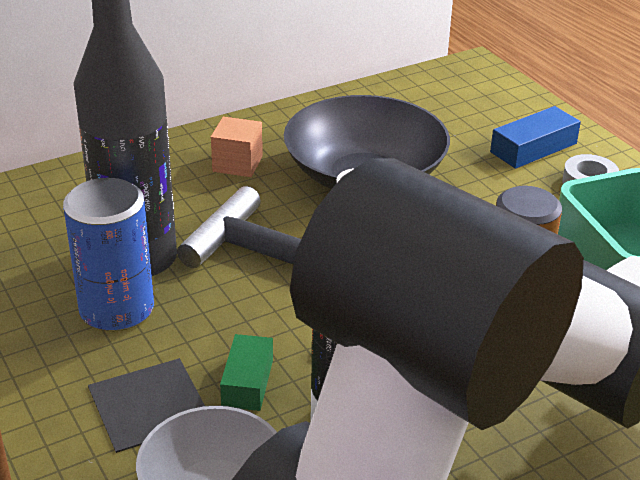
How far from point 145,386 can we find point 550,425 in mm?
329

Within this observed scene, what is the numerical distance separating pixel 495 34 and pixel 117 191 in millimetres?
2031

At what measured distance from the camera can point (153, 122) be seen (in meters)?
0.938

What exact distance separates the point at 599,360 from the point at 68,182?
649 millimetres

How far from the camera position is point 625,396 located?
0.737 metres

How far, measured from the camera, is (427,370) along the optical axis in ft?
1.546

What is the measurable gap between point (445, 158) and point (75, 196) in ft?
1.461

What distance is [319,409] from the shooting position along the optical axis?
52.5 cm

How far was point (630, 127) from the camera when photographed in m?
2.435

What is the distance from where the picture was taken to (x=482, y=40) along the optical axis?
2.767 meters

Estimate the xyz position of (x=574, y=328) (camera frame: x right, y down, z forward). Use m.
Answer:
(0.140, 0.049, 0.607)

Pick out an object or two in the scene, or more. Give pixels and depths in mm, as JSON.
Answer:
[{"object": "tile", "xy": [143, 401], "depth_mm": 891}, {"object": "block", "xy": [236, 146], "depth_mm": 1143}]

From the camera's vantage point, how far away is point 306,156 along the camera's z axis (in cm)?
116.5

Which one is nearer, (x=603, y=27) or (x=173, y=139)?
(x=173, y=139)

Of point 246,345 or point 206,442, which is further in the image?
point 246,345

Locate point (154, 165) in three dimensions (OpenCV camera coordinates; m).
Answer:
(-0.144, -0.065, 0.961)

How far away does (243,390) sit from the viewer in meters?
0.876

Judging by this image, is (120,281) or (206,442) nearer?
(206,442)
